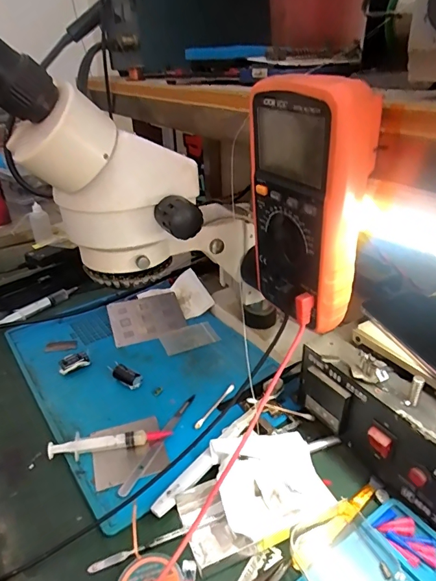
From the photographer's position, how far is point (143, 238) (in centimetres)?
35.2

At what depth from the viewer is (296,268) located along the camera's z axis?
0.312m

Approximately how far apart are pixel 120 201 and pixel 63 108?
80 mm

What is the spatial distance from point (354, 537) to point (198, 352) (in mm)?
260

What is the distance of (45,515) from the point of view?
0.340 m

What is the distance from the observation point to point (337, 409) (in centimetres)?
36.4

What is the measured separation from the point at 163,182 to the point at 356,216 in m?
0.159

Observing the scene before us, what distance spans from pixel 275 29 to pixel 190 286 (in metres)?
0.376

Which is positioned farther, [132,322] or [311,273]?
[132,322]

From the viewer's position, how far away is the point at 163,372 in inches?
18.84

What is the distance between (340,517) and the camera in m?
0.324

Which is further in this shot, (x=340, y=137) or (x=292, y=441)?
(x=292, y=441)

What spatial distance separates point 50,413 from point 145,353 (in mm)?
131

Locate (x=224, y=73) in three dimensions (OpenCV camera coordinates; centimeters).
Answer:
(0.7, -23.4, 43.8)

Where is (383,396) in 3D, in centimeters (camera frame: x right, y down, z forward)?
(13.4, 8.6, 32.9)

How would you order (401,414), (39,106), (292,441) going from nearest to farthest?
(39,106) → (401,414) → (292,441)

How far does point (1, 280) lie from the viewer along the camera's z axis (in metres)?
0.665

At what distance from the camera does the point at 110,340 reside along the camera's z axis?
1.783ft

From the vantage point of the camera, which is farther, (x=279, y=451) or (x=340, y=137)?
(x=279, y=451)

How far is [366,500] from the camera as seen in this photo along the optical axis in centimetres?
33.9

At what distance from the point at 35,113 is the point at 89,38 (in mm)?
563

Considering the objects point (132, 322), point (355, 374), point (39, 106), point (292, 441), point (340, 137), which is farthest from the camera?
point (132, 322)

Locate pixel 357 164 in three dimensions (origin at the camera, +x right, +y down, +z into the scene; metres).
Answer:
(0.086, -0.078, 0.252)
